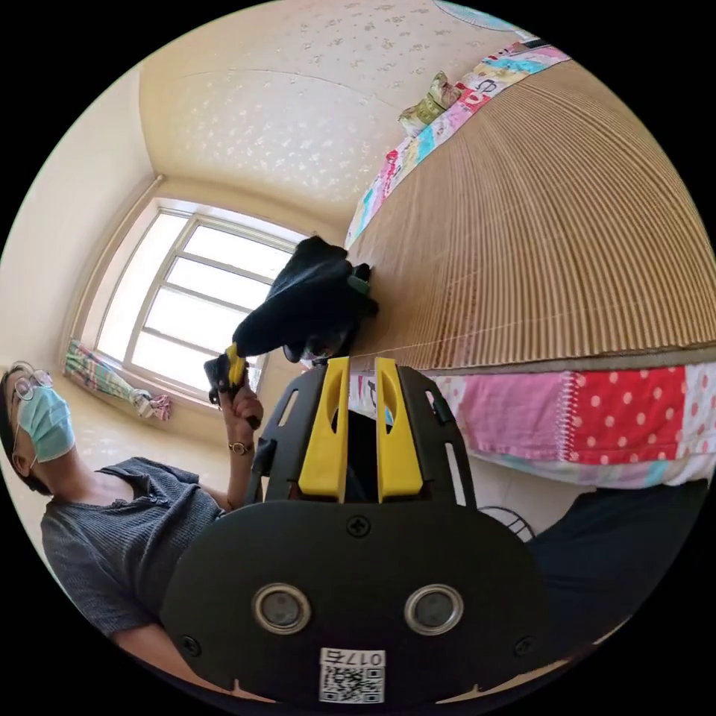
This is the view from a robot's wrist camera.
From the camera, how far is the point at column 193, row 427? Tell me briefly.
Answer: The distance between the lens and the point at column 193, row 427 is 135.3 cm.
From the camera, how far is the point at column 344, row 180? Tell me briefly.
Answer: The distance between the lens and the point at column 344, row 180 is 136.3 cm.
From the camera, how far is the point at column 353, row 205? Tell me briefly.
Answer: The distance between the lens and the point at column 353, row 205 is 163.8 cm.
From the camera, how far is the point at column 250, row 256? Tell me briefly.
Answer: The distance between the lens and the point at column 250, row 256 is 183.9 cm.
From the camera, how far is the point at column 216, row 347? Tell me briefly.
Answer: The distance between the lens and the point at column 216, row 347 is 163.0 cm.
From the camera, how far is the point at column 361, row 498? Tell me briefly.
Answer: The distance between the lens and the point at column 361, row 498 is 41.5 cm.
